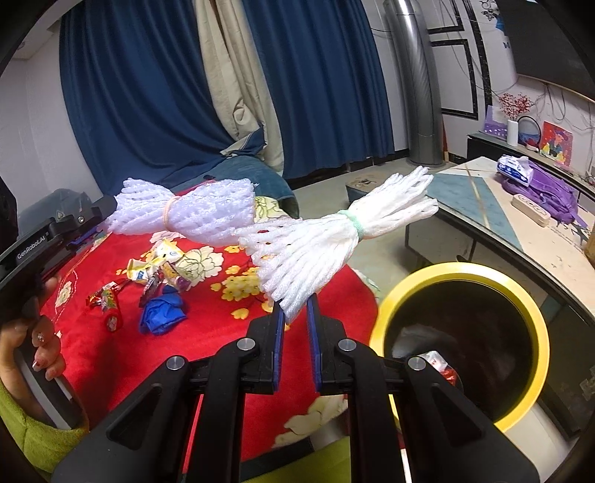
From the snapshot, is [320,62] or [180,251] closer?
[180,251]

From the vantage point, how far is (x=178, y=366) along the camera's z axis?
0.061 m

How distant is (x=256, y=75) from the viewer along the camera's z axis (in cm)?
135.7

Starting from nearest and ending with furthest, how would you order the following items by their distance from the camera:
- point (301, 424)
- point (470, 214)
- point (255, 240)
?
1. point (255, 240)
2. point (301, 424)
3. point (470, 214)

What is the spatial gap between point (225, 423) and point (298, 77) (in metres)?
1.997

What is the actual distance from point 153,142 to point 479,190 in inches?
77.80

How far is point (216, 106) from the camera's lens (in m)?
1.360

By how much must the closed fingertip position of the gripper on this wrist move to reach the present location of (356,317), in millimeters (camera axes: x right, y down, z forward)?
(62, 40, 93)

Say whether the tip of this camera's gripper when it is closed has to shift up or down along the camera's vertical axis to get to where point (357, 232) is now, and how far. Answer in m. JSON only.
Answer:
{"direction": "up", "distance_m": 0.043}

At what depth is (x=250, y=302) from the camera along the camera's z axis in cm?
24.6

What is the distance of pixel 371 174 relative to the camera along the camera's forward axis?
1.377 m

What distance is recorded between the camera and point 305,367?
0.625 ft

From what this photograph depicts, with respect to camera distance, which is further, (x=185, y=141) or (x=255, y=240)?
(x=185, y=141)

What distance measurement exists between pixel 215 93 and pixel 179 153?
538 mm

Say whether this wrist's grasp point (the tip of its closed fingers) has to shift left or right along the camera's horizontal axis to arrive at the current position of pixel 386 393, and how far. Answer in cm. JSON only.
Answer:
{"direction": "right", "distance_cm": 2.5}

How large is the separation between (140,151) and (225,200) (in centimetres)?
171.7

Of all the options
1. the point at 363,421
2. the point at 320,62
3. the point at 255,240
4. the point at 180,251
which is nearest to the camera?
the point at 363,421

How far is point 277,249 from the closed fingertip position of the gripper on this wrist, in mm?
38

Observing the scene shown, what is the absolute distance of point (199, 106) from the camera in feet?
4.471

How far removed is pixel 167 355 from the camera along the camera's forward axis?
197 millimetres

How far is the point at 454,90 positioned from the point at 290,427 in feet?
8.359

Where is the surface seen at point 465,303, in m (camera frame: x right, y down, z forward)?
(0.286, 0.101, 0.298)

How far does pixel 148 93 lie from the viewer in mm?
1158

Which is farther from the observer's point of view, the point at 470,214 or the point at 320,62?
the point at 320,62

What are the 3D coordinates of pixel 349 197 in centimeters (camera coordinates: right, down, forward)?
(33.3, -29.2, 137.4)

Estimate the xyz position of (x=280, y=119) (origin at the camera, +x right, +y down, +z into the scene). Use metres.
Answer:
(-0.122, -1.031, 1.687)

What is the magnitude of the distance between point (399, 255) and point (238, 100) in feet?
4.866
